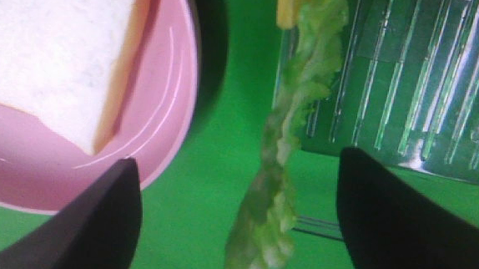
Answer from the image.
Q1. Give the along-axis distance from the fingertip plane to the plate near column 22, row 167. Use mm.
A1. 116

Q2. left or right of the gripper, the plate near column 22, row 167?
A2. left

